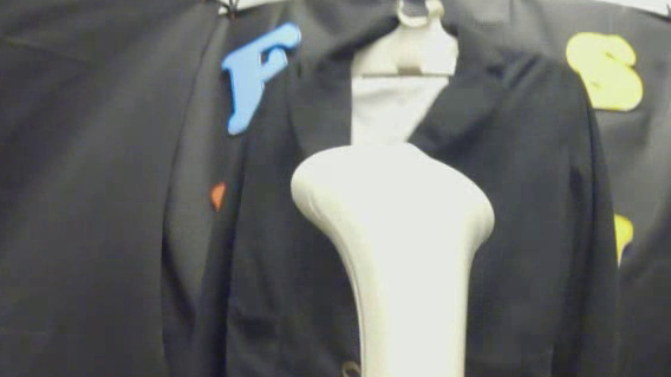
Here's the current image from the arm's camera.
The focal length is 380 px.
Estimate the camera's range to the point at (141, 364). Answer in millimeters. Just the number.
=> 756
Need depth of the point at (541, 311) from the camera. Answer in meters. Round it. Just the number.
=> 0.28
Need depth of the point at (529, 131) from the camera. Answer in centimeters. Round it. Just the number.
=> 34
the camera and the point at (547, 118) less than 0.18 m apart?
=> No.
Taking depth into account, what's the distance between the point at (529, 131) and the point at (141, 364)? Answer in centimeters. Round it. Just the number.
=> 97
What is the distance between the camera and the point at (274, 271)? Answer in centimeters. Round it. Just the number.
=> 39
